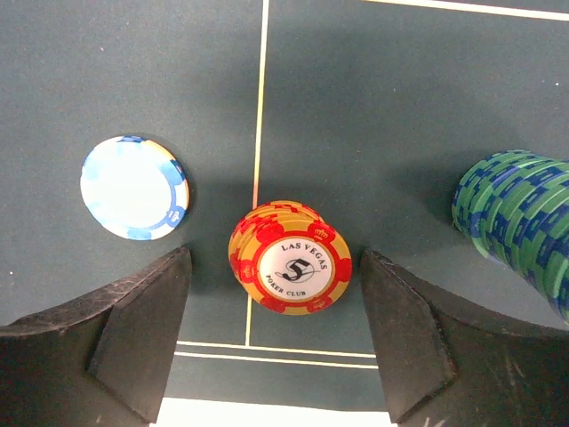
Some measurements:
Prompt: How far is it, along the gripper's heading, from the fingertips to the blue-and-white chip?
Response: 0.9 cm.

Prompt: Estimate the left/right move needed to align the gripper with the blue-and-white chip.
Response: 5.2 cm to the left.

